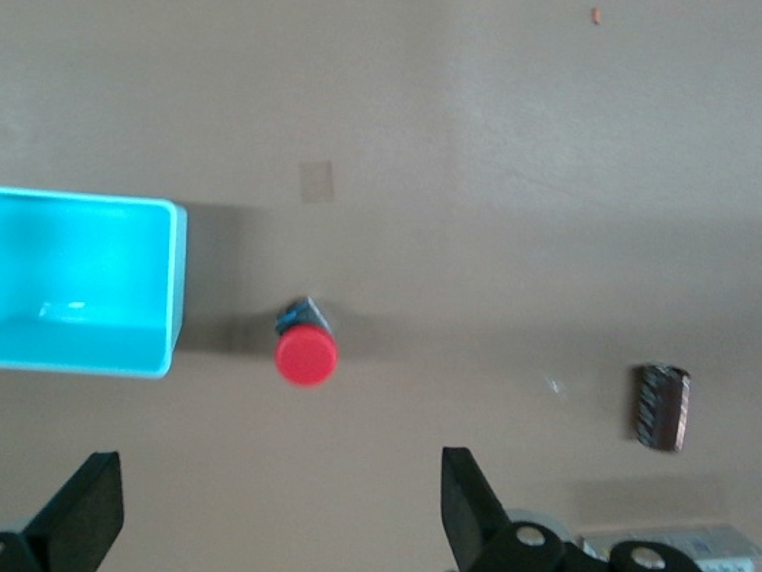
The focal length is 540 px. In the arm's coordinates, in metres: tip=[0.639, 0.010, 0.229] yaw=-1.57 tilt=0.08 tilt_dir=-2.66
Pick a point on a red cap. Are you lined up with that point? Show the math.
Red cap: pixel (306, 355)
Where the gripper would land: (292, 290)
Offset right in the image ≈ 0.008 m
Offset up in the image ≈ -0.021 m
Image right, in the arm's axes = (cos(yaw), sin(yaw)) = (cos(-1.57), sin(-1.57)) = (0.001, -1.000)
Image up, in the arm's axes = (-sin(yaw), cos(yaw)) = (1.000, 0.001)
Move = offset right * image right + offset up * image up = 0.008 * (0.001, -1.000) + (-0.021) * (1.000, 0.001) = (-0.021, -0.008) m
Target = tip + move = (0.639, 0.010) + (-0.021, -0.008) = (0.618, 0.002) m
Length of the move = sqrt((-0.021)^2 + (-0.008)^2) = 0.022 m
Lined up (within 0.02 m)? 0.022 >= 0.02, so no
